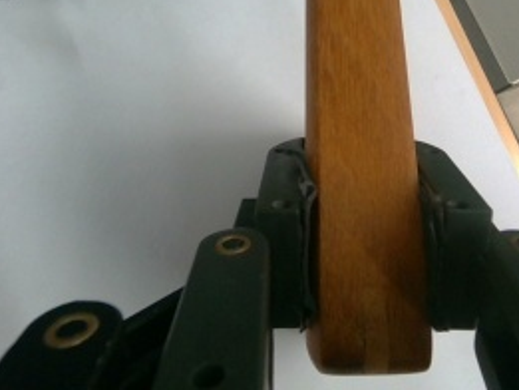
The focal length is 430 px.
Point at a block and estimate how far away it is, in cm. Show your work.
Position in the image: (354, 62)
Edges: (307, 143), (414, 142)
Size in pixels = √((414 - 307)² + (143 - 142)²) = 107 px
True size ≈ 2.4 cm
Depth = focal length × true size / size in pixels = 430 × 2.4 / 107 = 9.6 cm
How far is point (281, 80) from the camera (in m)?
0.28
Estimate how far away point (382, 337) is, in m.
0.08
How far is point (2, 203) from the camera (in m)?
0.18
